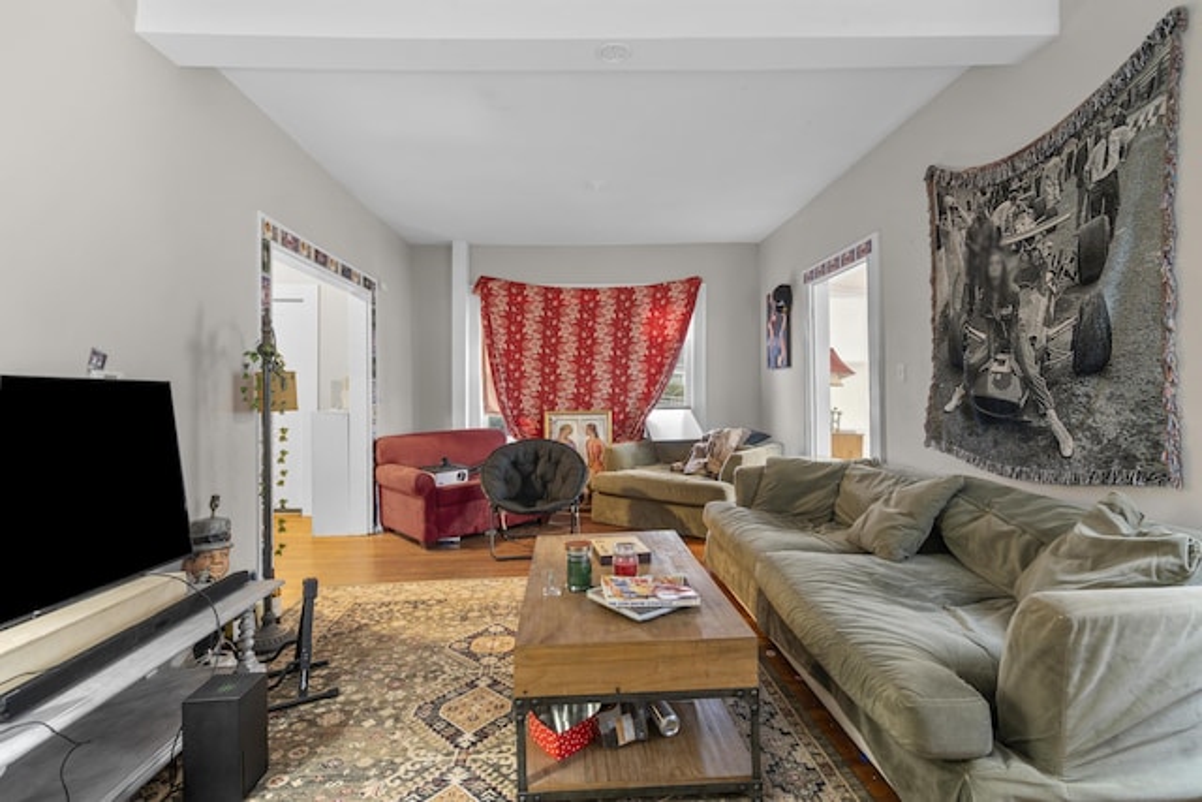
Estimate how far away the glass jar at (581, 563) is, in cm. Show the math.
Edge pixels: (579, 540), (579, 593)
True span ≈ 18.6 cm
Apparent span = 593 - 540 = 53 px
Focal length ≈ 590 px
Distance = focal length · true span / apparent span = 590 · 18.6 / 53 = 207.1 cm
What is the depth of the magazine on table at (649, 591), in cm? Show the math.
Edge pixels: (601, 590), (697, 591)
True span ≈ 31.4 cm
Apparent span = √((697 - 601)² + (591 - 590)²) = 96 px
Distance = focal length · true span / apparent span = 590 · 31.4 / 96 = 193.0 cm
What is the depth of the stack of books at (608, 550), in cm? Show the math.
Edge pixels: (593, 553), (650, 550)
True span ≈ 24.5 cm
Apparent span = √((650 - 593)² + (553 - 550)²) = 57 px
Distance = focal length · true span / apparent span = 590 · 24.5 / 57 = 253.6 cm
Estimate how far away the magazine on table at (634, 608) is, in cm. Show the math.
Edge pixels: (586, 593), (673, 612)
True span ≈ 27.2 cm
Apparent span = √((673 - 586)² + (612 - 593)²) = 89 px
Distance = focal length · true span / apparent span = 590 · 27.2 / 89 = 180.3 cm
